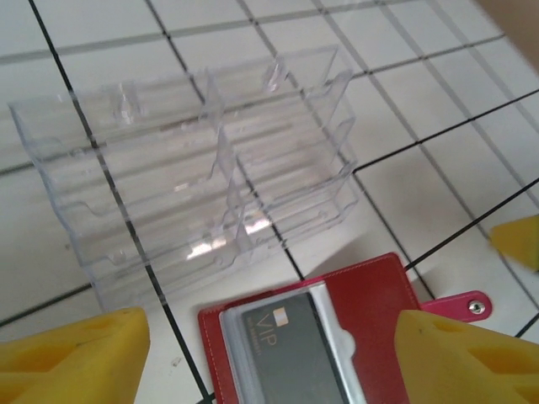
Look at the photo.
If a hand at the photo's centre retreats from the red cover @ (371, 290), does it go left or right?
left

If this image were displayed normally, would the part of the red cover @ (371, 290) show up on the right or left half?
right

